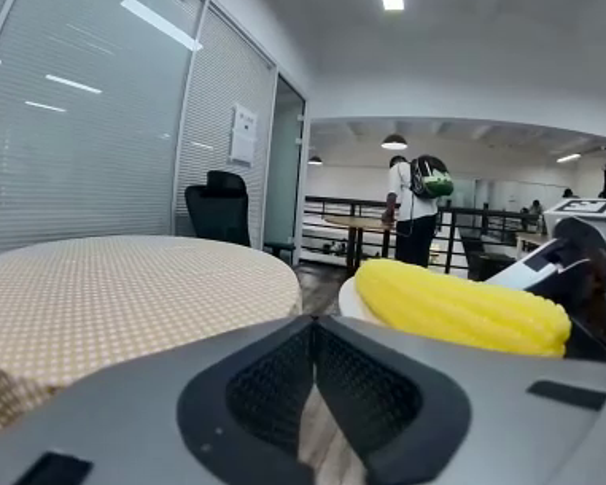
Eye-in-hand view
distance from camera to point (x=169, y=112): 1.16 metres
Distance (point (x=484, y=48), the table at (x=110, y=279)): 3.81 metres
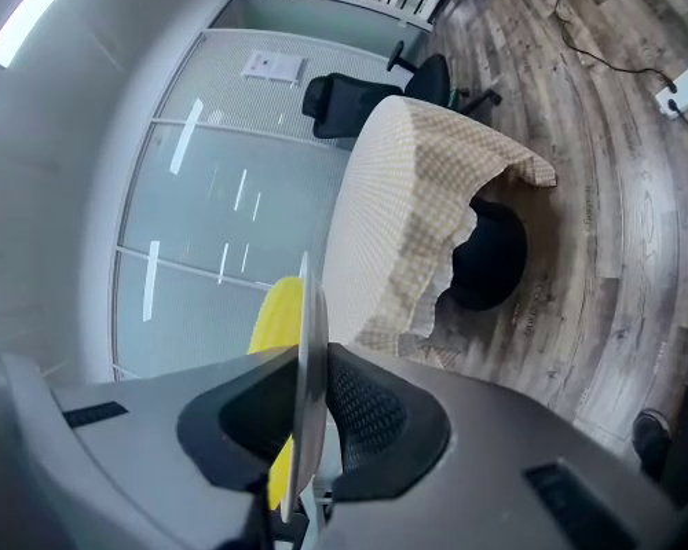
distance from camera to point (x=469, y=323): 0.99 metres
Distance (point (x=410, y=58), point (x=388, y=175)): 2.04 metres
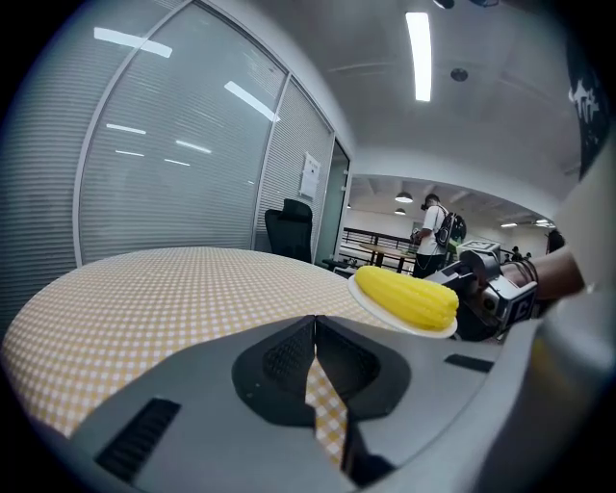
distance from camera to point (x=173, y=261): 0.41 metres
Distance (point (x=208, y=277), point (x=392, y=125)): 3.48 metres
